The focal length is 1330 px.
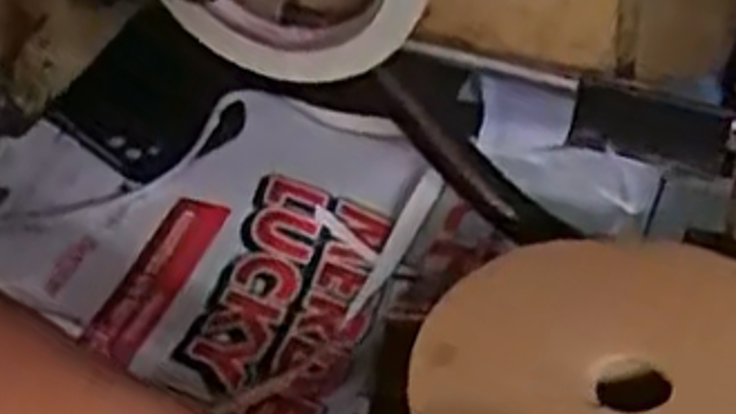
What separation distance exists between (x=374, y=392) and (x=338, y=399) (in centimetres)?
1.7

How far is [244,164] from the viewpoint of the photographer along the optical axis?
2.378ft

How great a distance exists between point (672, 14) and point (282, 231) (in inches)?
10.76

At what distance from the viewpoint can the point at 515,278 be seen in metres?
0.471

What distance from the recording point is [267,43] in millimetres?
443

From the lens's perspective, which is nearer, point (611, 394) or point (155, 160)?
point (611, 394)

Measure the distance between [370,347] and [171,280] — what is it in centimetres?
12.6

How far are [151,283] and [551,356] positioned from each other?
11.36 inches

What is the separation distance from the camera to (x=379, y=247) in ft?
2.189

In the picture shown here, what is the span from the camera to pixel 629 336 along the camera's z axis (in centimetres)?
44.8

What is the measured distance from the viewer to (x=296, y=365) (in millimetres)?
619

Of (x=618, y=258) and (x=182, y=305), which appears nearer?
(x=618, y=258)

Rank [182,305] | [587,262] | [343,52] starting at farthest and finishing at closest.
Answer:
[182,305], [587,262], [343,52]

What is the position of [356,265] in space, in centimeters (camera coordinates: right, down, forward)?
(-0.6, 2.9, 66.4)

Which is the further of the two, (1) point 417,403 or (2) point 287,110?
(2) point 287,110

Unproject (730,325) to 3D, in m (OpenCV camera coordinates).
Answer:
(0.121, 0.040, 0.452)

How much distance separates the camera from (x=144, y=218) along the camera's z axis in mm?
708

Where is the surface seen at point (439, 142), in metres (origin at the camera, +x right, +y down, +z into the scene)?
(0.031, -0.029, 0.587)

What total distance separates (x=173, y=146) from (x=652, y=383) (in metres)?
0.369

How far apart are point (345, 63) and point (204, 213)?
0.931 feet

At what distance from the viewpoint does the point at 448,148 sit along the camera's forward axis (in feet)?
1.917

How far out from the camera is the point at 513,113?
68.8cm

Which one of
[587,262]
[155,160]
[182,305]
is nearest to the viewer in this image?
[587,262]
